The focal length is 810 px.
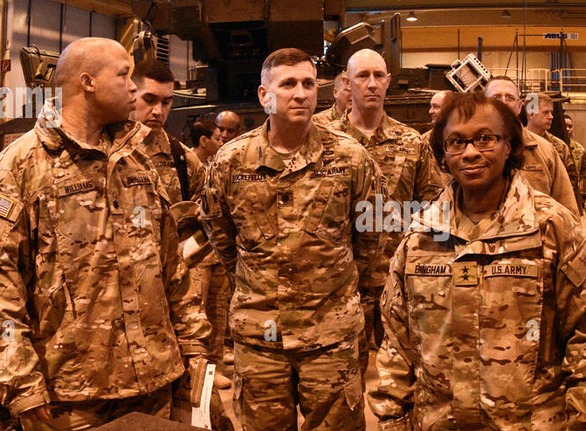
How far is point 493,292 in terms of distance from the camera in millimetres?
2310

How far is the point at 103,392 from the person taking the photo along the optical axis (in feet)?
9.64

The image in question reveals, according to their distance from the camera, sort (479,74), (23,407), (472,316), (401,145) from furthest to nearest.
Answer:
(479,74) > (401,145) > (23,407) > (472,316)

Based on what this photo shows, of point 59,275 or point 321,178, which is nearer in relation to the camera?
point 59,275

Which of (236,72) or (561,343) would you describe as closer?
(561,343)

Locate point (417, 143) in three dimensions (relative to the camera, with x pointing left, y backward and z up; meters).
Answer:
(-0.75, -4.88, 0.43)

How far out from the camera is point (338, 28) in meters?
8.30

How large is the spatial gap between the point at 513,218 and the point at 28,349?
165cm

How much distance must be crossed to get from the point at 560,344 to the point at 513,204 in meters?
0.45

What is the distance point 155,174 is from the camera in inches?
128

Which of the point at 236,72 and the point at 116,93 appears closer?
the point at 116,93

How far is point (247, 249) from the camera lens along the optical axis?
3561mm

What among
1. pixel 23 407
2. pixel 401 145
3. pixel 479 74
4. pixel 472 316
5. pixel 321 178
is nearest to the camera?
pixel 472 316

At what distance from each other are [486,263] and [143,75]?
3314 millimetres

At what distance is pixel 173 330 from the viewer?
3.18m

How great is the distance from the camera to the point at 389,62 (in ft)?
27.0

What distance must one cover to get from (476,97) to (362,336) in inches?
57.6

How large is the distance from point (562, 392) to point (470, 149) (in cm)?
80

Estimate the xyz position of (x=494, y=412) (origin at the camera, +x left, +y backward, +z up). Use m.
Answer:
(-0.59, -2.30, -0.58)

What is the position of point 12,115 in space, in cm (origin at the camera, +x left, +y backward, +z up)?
(357, -1114, 127)

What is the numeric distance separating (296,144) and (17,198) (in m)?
1.18

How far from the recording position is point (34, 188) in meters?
2.94

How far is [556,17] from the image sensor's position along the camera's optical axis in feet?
69.8
